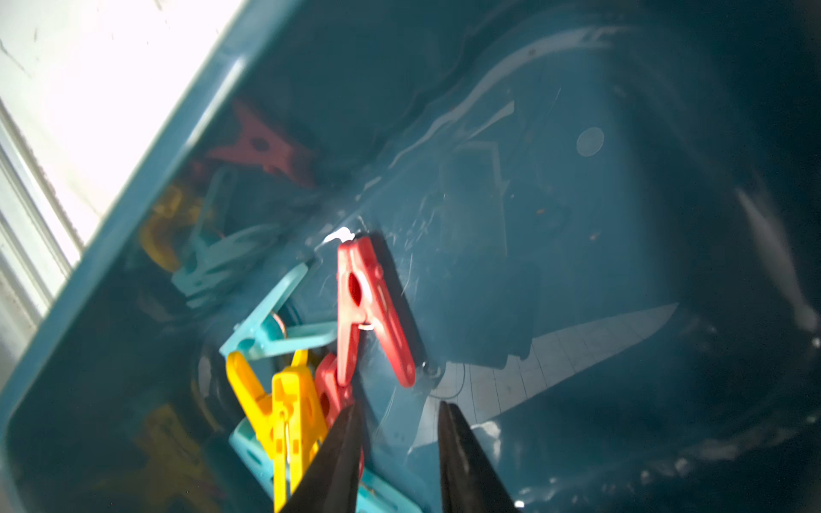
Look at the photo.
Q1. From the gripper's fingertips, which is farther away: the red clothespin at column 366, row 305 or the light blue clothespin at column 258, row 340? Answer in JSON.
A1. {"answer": "light blue clothespin"}

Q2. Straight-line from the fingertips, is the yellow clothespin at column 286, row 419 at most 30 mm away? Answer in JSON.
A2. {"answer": false}

